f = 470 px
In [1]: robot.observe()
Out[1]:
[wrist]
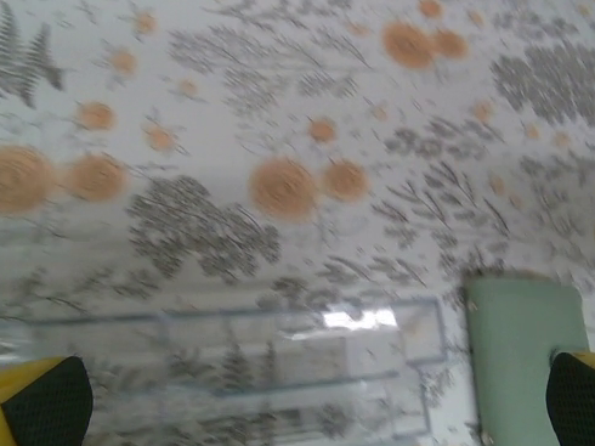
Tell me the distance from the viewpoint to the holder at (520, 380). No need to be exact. 273 mm
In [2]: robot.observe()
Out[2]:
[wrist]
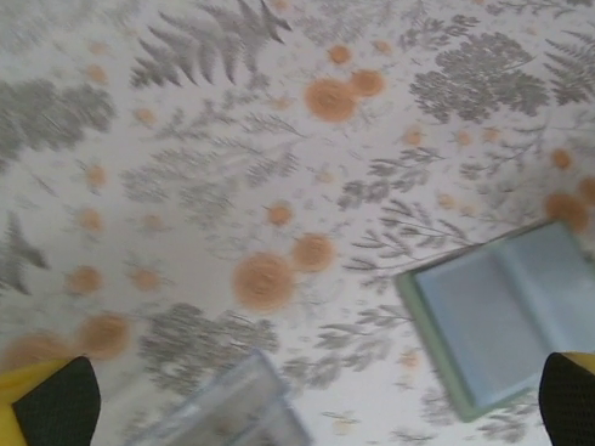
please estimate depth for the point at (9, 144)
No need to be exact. 344 mm
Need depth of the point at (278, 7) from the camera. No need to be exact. 444 mm
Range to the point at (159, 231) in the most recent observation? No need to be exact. 332 mm
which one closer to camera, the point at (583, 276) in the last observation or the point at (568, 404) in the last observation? the point at (568, 404) in the last observation
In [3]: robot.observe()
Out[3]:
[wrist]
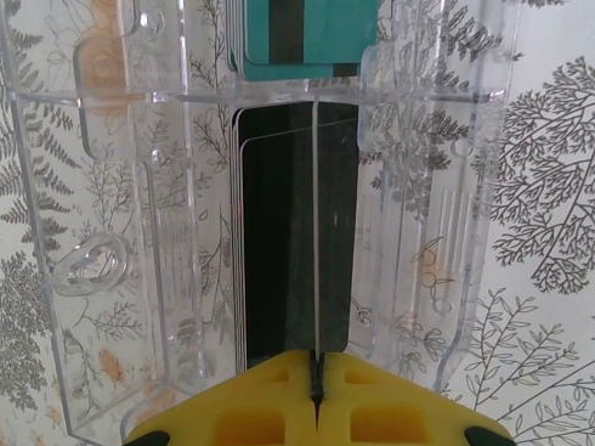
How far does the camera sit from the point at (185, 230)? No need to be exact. 233 mm
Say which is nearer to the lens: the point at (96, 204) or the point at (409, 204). the point at (409, 204)
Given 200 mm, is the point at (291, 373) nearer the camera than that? yes
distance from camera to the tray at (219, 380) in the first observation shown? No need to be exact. 239 mm
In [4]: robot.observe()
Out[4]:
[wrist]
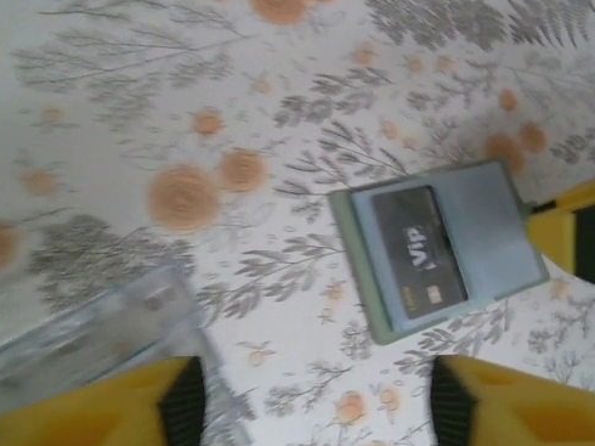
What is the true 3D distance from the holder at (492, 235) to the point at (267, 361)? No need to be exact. 190 mm
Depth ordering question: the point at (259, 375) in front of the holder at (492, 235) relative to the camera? yes
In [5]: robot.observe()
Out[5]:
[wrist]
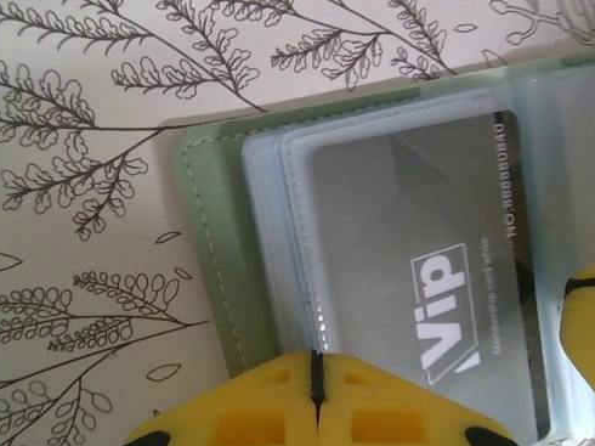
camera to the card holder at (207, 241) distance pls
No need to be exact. 96 mm
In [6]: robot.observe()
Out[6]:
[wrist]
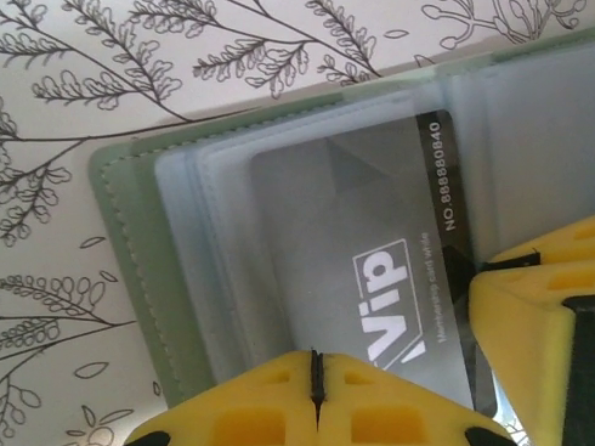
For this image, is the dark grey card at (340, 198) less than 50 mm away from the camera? no
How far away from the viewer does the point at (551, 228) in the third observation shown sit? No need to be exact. 156 mm
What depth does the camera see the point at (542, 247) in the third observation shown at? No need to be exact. 159 mm
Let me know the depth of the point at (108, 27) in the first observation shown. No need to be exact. 297 mm
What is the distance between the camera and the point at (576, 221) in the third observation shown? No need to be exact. 152 mm
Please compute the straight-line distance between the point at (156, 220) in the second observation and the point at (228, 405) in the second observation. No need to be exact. 133 mm
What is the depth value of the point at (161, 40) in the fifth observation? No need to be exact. 90 mm
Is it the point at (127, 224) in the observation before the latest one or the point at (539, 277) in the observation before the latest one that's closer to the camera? the point at (127, 224) in the observation before the latest one
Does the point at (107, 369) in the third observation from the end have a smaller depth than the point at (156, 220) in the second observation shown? yes
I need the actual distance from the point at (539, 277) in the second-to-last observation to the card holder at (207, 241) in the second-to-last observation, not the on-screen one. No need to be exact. 82 mm
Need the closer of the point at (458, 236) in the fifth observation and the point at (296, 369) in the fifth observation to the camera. the point at (296, 369) in the fifth observation
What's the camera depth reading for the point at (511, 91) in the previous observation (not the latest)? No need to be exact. 110 mm
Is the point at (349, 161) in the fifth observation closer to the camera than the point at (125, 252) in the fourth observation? yes
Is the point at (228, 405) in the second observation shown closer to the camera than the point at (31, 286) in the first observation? no
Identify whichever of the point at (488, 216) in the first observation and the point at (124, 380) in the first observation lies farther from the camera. the point at (488, 216) in the first observation
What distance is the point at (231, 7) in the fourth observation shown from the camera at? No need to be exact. 333 mm
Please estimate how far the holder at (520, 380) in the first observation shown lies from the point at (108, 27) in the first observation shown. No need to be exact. 331 mm
